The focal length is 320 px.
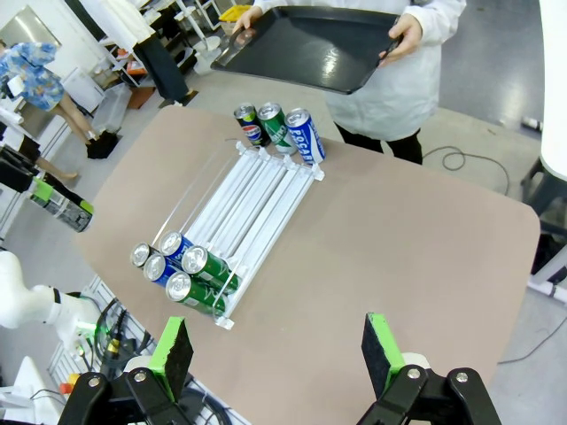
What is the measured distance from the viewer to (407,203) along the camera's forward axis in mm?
593

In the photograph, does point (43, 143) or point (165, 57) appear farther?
point (43, 143)

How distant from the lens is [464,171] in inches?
59.16

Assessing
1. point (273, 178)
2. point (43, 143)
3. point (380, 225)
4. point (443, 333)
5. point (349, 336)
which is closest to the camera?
point (443, 333)

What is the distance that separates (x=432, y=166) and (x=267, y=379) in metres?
1.45

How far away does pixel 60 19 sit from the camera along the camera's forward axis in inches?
102.65

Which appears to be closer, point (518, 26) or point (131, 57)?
point (518, 26)

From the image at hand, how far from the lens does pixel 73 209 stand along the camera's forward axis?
420mm

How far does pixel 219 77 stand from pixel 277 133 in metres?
2.30

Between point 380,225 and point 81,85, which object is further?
point 81,85

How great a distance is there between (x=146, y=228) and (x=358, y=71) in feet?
2.13

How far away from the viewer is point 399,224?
0.58 meters

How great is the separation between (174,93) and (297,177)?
2204mm

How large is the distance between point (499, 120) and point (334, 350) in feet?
5.79

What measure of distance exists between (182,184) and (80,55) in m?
3.72

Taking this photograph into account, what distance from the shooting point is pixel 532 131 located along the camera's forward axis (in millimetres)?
1439

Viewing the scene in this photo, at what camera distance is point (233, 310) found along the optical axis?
619 millimetres

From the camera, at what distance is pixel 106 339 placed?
849 millimetres

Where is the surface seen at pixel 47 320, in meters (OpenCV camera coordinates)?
(-0.702, 0.291, 0.739)

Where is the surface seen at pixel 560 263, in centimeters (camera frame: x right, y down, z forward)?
(102.4, 15.5, 87.6)

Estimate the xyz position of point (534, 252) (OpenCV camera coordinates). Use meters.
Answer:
(0.452, 0.056, 0.458)

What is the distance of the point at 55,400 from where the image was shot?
783 mm

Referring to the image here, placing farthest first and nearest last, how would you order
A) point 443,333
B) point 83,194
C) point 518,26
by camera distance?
1. point 83,194
2. point 518,26
3. point 443,333
